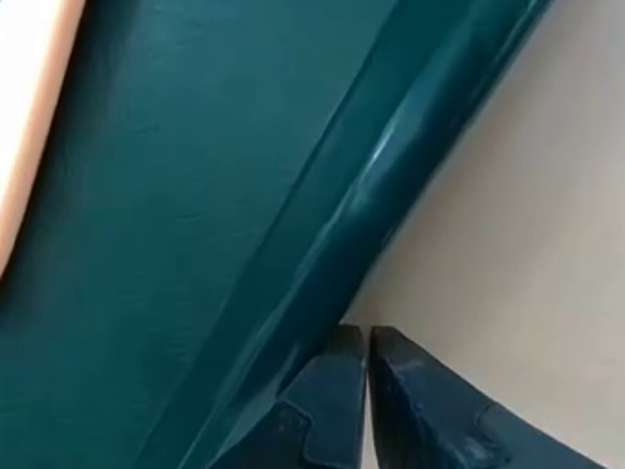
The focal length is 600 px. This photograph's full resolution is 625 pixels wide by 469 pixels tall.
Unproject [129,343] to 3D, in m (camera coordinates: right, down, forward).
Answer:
(-0.047, 0.028, 0.152)

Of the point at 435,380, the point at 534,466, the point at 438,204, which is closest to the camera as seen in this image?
the point at 534,466

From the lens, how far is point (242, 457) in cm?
6.0

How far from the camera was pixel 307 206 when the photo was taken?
13.4cm

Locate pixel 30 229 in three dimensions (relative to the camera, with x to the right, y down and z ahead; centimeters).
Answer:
(-7.4, -0.1, 15.7)

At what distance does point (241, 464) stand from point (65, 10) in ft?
0.381

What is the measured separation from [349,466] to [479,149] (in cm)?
7.5

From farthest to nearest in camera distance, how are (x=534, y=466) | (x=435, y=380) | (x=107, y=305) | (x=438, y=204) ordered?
1. (x=107, y=305)
2. (x=438, y=204)
3. (x=435, y=380)
4. (x=534, y=466)

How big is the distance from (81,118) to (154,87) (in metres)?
0.022

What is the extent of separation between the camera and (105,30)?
143 millimetres

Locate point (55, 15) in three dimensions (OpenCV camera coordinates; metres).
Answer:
(-0.057, -0.049, 0.135)

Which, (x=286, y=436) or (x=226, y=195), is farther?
(x=226, y=195)

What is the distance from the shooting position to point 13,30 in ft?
0.448

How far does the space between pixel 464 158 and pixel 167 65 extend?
0.235ft

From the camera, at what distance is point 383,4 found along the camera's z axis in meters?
0.124

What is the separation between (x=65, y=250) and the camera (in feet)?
0.507

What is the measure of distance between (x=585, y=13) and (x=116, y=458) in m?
0.150

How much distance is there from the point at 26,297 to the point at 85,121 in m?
0.051

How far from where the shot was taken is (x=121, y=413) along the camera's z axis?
155 mm

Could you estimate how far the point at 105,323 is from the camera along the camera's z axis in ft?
0.503

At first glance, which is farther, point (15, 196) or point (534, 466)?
point (15, 196)

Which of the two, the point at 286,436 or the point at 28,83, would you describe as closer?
the point at 286,436

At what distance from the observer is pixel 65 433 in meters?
0.161
